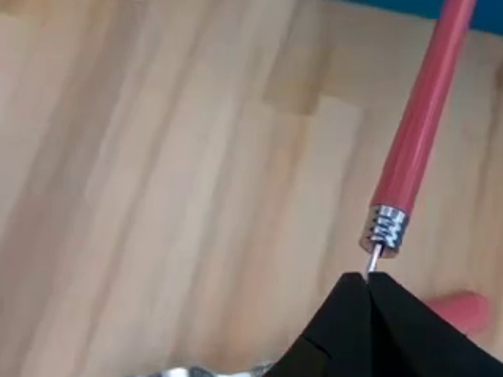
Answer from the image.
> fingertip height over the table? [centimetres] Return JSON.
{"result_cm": 13.7}
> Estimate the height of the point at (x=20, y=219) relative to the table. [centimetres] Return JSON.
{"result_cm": 0.0}
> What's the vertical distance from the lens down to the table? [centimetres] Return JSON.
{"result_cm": 24.5}
